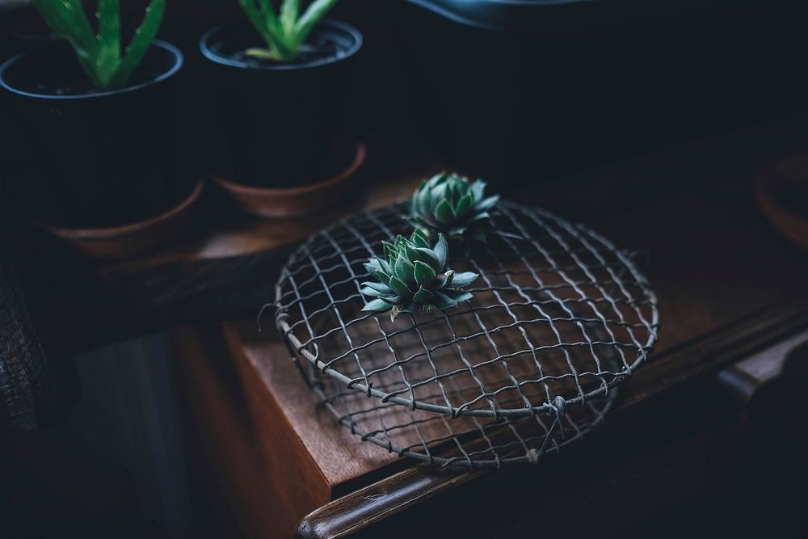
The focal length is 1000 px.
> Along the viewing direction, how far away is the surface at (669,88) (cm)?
Maybe 68.4 cm.
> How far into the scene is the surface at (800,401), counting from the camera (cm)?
Close to 66.9 cm.
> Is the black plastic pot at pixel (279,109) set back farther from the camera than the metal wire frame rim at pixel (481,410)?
Yes.
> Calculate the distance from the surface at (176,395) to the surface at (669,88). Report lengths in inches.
approx 17.2 in
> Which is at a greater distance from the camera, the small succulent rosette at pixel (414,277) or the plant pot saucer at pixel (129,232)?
Farther: the plant pot saucer
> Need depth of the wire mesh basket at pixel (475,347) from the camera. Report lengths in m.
0.661 m or so.
